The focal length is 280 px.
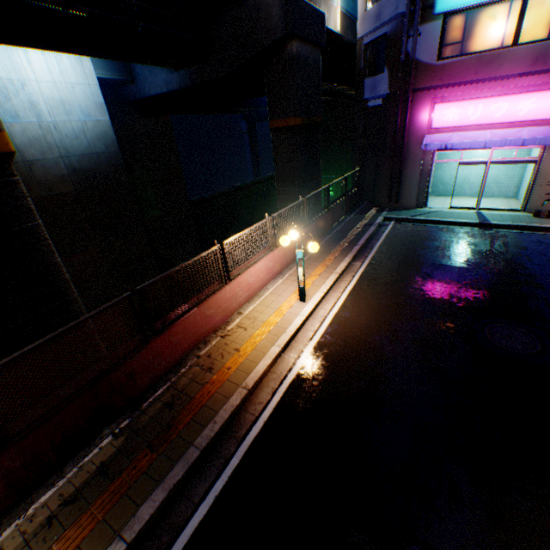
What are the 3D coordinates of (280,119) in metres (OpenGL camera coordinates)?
(0.26, 7.17, -12.63)

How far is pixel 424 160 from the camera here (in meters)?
14.6

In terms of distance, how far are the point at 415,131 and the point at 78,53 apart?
14.9m

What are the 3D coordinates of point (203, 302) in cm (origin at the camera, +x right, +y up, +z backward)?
(-182, -71, -697)

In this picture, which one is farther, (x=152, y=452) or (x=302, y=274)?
(x=302, y=274)

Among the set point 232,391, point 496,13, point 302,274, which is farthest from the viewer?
point 496,13

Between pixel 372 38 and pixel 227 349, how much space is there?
17.3 meters

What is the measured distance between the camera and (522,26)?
11.2 metres

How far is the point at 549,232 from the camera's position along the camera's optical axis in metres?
11.7

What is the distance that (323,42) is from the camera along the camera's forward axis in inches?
515

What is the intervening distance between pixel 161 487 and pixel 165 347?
2.62 metres

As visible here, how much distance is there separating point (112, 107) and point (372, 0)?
617 inches

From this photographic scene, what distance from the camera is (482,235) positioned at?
12023mm

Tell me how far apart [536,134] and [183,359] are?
16404 mm

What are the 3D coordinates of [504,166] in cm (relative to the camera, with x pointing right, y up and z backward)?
(1283, 607, -1534)

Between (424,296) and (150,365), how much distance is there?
7.80 meters

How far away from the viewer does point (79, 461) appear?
15.5 ft

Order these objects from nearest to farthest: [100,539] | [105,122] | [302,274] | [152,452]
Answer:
[100,539], [152,452], [302,274], [105,122]

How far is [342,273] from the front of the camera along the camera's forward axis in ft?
33.1

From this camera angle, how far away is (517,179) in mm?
15305

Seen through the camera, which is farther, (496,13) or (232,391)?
(496,13)

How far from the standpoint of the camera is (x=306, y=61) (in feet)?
40.0
